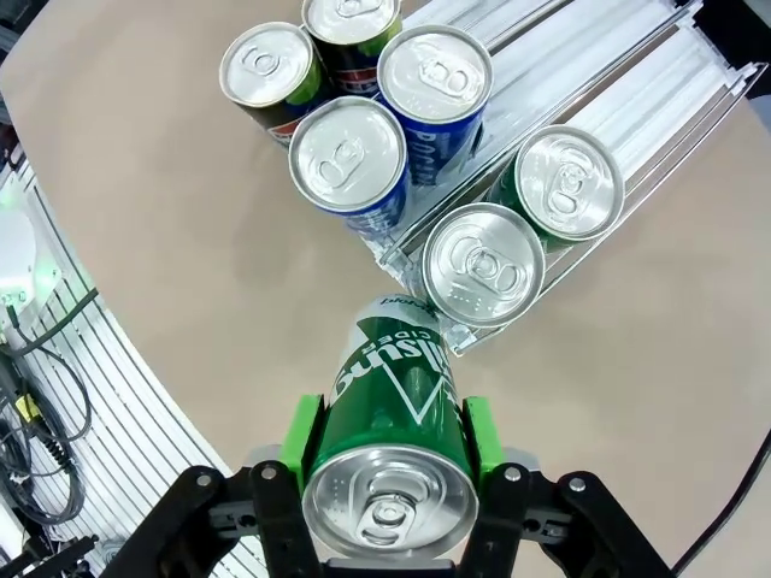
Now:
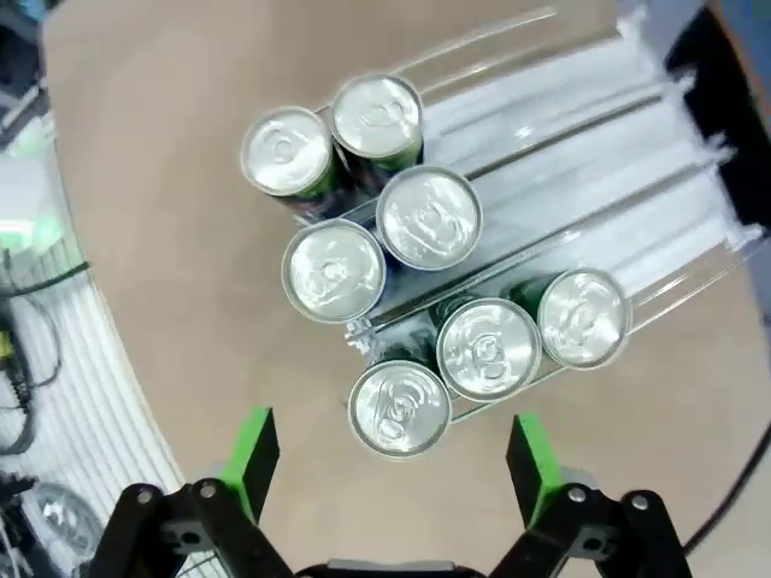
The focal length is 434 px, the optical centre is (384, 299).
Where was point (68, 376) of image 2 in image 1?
[100, 420]
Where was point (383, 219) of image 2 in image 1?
[387, 84]
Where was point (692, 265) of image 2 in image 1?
[703, 116]
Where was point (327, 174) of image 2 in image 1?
[312, 77]
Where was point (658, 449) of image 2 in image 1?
[730, 313]
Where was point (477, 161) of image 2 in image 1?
hidden
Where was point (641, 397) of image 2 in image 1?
[698, 260]
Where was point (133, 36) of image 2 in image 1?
[86, 53]
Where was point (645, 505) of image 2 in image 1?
on the gripper
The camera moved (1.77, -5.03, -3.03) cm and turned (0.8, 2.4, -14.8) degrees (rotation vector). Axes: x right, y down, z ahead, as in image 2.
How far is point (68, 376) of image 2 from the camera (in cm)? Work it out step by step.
Same point in image 1: (100, 420)
Lens distortion: too large to triangulate
Depth by eye: about 52.2 cm
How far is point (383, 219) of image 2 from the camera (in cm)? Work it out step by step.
Same point in image 1: (387, 84)
Lens distortion: too large to triangulate
Depth by eye: about 20.7 cm
